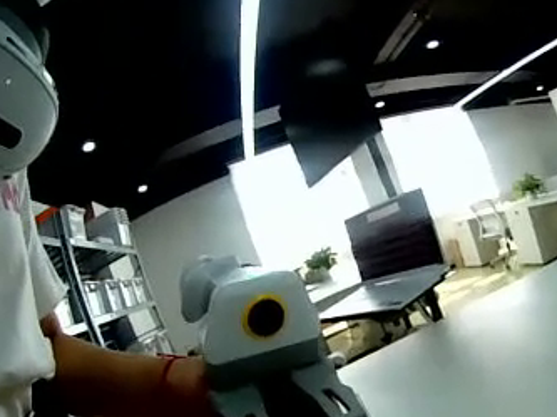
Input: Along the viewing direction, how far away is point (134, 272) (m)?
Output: 3.322m.
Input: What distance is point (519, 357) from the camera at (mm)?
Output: 448mm.
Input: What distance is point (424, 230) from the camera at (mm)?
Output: 918mm.
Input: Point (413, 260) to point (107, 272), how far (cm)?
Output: 308.4cm.
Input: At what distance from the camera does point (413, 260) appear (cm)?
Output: 95.7cm.
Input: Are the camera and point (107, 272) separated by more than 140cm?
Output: Yes.
